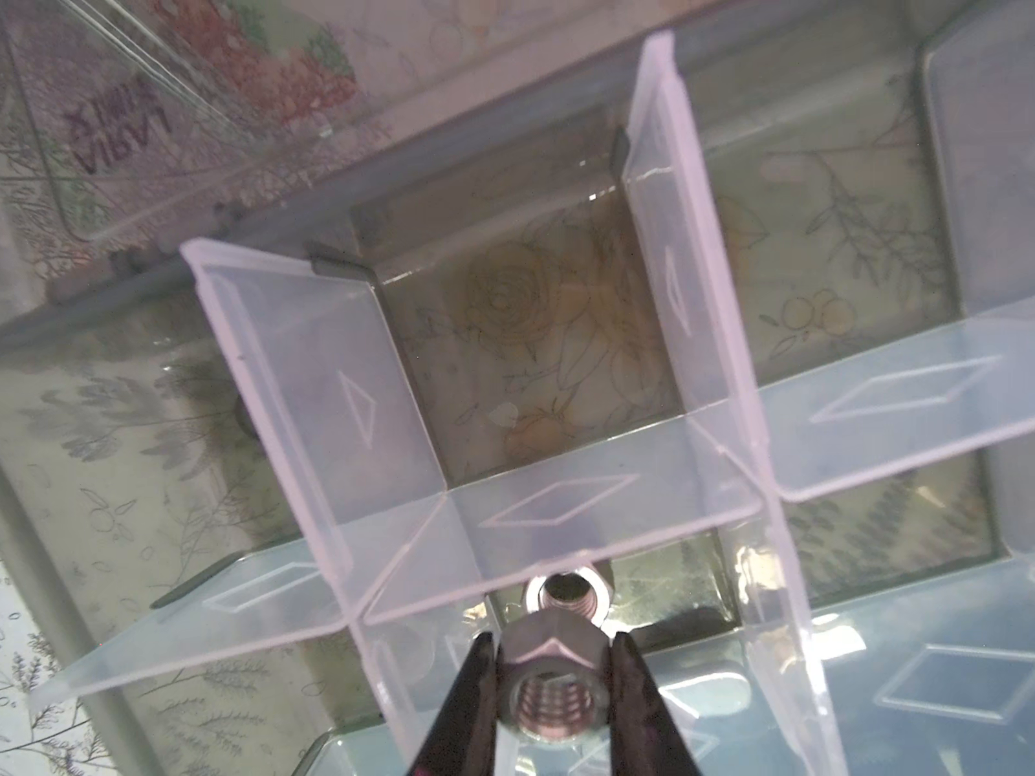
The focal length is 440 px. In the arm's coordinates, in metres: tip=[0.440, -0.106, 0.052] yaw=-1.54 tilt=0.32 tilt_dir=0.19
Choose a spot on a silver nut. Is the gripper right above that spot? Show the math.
Silver nut: pixel (550, 699)
Going straight down, the gripper lands at: (560, 646)
Offset right in the image ≈ -0.001 m
Offset up in the image ≈ -0.004 m
Image right, in the arm's axes = (cos(yaw), sin(yaw)) = (cos(-1.54), sin(-1.54)) = (0.031, -1.000)
Image up, in the arm's axes = (-sin(yaw), cos(yaw)) = (1.000, 0.031)
Move = offset right × image right + offset up × image up = -0.001 × (0.031, -1.000) + (-0.004) × (1.000, 0.031) = (-0.004, 0.001) m
Target = tip + move = (0.440, -0.106) + (-0.004, 0.001) = (0.436, -0.105) m
Length of the move = √((-0.004)² + 0.001²) = 0.004 m
Lined up (within 0.02 m)? 0.004 < 0.02, so yes
